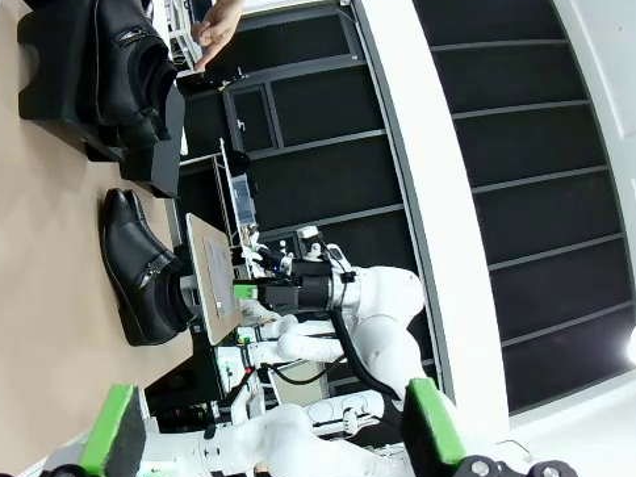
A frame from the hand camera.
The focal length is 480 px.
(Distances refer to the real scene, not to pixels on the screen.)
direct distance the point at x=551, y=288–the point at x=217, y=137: 418 cm.
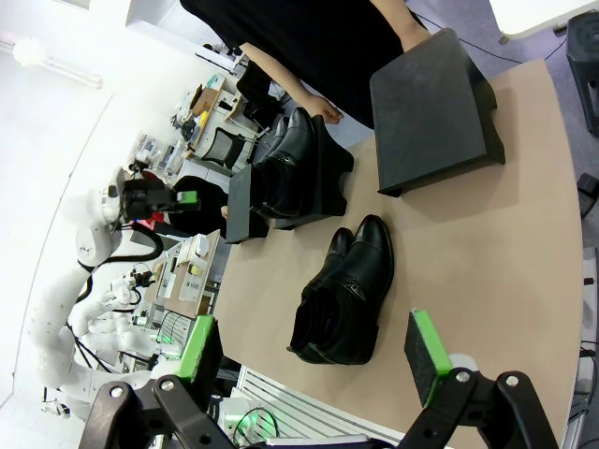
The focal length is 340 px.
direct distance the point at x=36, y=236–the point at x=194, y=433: 564 cm.
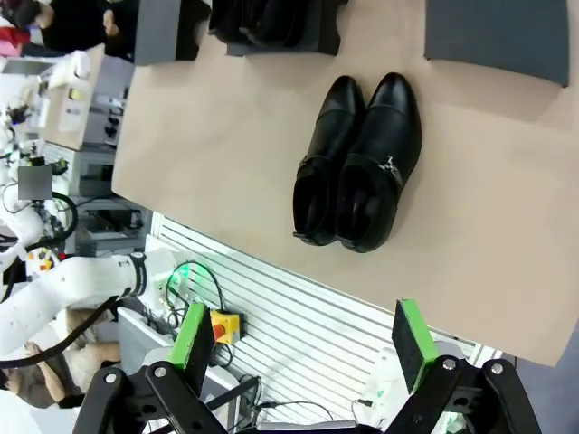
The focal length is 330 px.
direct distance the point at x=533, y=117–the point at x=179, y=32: 74 cm.
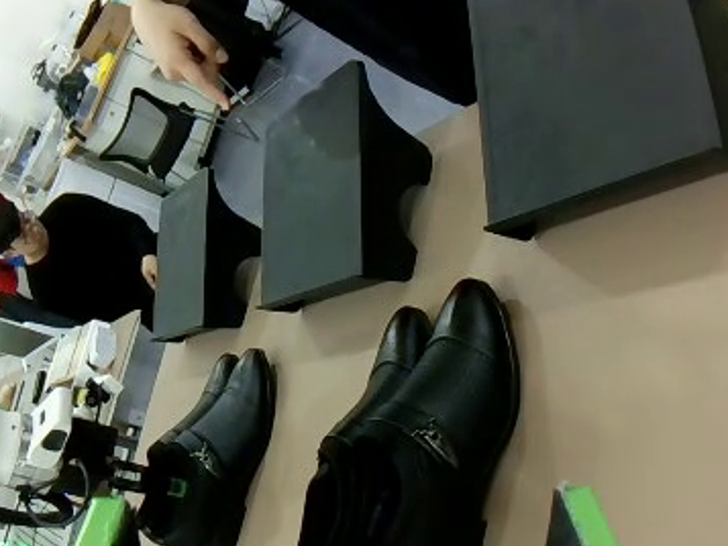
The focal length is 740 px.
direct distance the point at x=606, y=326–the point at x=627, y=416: 7 cm.
